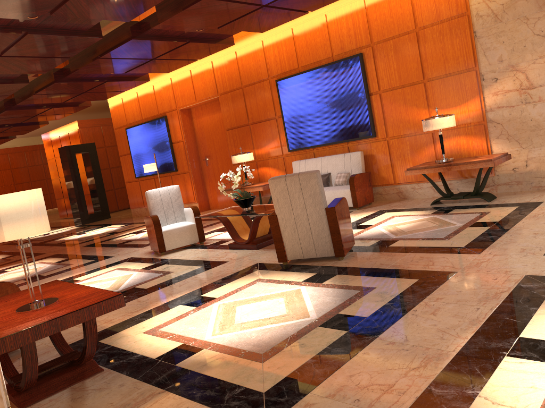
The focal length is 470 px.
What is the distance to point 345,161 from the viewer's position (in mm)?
8330

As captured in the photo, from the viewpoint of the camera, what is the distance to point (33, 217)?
2.88 meters

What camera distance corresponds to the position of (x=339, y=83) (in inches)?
331

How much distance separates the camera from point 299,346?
2.95 meters

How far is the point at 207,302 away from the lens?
4246mm

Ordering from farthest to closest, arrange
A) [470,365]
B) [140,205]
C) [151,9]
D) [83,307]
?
1. [140,205]
2. [151,9]
3. [83,307]
4. [470,365]

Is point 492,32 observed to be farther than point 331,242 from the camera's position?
Yes

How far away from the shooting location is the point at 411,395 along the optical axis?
220 centimetres

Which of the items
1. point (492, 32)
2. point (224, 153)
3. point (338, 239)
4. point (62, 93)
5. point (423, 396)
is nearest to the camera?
point (423, 396)

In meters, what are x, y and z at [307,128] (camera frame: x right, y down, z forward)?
(0.67, -1.09, 9.06)

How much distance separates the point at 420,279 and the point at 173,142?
366 inches

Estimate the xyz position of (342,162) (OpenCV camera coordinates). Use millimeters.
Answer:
(1243, -398, 8376)

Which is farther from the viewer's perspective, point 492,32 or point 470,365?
point 492,32

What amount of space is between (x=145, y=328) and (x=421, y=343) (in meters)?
2.24

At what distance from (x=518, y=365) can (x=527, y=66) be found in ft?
17.7

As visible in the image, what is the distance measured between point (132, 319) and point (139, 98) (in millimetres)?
9578

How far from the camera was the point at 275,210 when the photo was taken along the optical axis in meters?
4.91

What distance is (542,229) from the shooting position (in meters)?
4.60

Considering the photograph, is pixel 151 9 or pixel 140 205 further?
pixel 140 205

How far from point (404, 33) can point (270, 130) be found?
339 centimetres

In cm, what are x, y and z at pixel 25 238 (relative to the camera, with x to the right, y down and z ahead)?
(-710, 155, 1358)

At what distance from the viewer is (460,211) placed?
244 inches

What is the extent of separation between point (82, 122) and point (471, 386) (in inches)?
668
